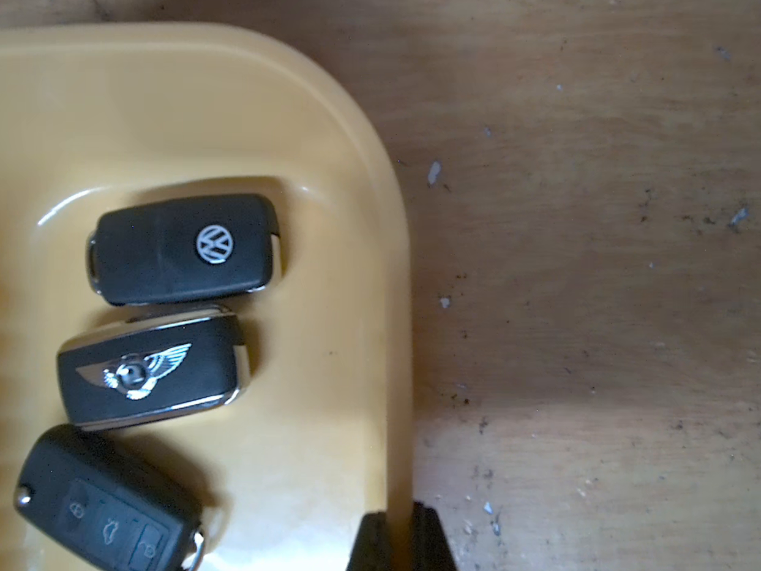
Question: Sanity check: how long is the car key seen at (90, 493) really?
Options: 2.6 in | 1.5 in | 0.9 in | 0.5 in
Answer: 2.6 in

